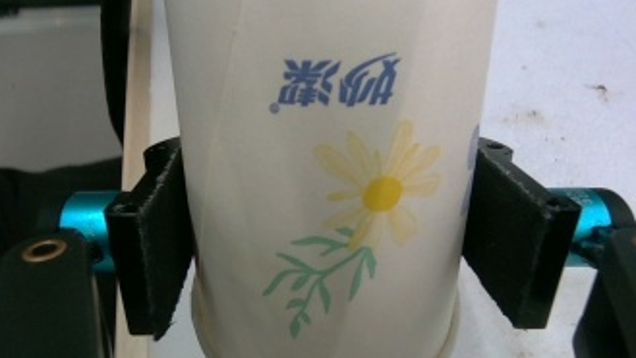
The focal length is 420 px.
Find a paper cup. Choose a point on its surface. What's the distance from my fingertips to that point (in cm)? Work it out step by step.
Where the fingertips would meet: pixel (322, 211), depth ≈ 11.2 cm
Paper cup: pixel (331, 47), depth ≈ 6.5 cm
Forward = object depth - fingertip depth = 6.5 - 11.2 = -4.7 cm
Right of the fingertips ≈ -0.2 cm
Down from the fingertips ≈ -2.8 cm
Straight-line distance = √(forward² + right² + down²) = √((-4.7)² + (-0.2)² + (-2.8)²) = 5.5 cm
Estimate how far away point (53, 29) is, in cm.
127.1
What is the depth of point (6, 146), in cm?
103.5
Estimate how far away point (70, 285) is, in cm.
6.2
